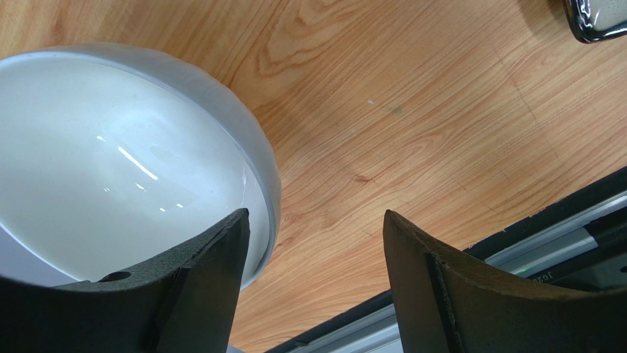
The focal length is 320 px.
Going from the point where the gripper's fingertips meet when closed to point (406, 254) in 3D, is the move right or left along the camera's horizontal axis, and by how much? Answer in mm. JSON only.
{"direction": "right", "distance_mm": 31}

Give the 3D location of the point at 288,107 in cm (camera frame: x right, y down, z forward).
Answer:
(-1.5, -3.7, 16.2)

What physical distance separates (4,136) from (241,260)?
0.100 m

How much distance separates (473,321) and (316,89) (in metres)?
0.122

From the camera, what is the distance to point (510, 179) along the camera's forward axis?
0.177 metres

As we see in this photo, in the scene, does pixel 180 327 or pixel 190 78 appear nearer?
pixel 180 327

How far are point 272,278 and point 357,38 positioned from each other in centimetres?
17.7

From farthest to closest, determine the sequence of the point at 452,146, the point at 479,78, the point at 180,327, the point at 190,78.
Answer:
1. the point at 452,146
2. the point at 479,78
3. the point at 190,78
4. the point at 180,327

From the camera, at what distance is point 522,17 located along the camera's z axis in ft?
0.433

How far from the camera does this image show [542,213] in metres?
0.193

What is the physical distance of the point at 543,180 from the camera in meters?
0.175

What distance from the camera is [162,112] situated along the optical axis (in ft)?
0.521

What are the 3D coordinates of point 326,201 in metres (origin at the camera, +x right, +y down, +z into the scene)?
(0.005, 0.013, 0.195)

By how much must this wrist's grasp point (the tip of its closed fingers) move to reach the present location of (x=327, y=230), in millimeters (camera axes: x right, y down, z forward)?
(7, 14, 59)

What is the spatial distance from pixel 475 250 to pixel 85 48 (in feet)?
0.771

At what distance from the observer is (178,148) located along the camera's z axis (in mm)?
171

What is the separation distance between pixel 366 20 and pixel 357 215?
4.35 inches

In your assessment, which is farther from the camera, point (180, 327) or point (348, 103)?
point (348, 103)

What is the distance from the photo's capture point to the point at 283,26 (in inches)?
5.54

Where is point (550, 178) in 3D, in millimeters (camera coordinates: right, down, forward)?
(129, 0, 174)

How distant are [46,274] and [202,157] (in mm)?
196

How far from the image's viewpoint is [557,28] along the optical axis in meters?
0.133

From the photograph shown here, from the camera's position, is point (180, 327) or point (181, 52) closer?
point (180, 327)

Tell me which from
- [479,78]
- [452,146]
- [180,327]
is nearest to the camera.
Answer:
[180,327]

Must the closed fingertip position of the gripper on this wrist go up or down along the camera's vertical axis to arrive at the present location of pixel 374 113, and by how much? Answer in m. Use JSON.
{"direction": "up", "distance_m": 0.052}

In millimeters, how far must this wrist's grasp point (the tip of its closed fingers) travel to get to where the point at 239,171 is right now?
55

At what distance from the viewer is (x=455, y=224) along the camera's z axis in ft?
0.649
